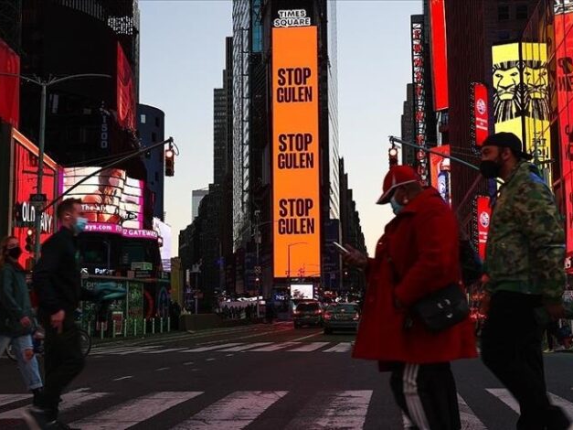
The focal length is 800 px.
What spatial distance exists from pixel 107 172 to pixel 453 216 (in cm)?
6398

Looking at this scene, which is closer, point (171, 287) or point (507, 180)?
point (507, 180)

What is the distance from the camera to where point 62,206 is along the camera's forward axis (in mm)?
6515

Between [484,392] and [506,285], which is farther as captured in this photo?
[484,392]

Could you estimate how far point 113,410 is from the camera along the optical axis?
8300 millimetres

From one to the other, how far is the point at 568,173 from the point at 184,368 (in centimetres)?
2963

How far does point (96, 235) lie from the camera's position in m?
55.0

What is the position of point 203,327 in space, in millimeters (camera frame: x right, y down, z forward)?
(-4881, 6627, 47168)

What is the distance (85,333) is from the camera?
675 inches

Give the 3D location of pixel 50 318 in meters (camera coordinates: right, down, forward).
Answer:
(-1.80, 0.79, 6.15)

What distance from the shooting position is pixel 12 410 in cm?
839

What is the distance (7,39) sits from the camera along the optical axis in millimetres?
56378

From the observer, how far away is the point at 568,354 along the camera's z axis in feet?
61.4

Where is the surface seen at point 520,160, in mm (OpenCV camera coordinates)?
(1486, -345, 5073)

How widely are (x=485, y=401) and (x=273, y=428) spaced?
303 cm

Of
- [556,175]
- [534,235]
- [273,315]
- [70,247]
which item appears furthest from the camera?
[273,315]

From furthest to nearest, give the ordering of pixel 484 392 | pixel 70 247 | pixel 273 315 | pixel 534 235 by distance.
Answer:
pixel 273 315 → pixel 484 392 → pixel 70 247 → pixel 534 235

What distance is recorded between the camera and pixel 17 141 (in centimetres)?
4472

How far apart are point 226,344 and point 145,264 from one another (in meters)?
25.8

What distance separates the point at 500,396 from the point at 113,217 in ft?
193

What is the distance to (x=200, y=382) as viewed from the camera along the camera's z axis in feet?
37.2

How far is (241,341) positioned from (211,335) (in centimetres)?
900

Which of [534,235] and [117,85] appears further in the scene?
[117,85]
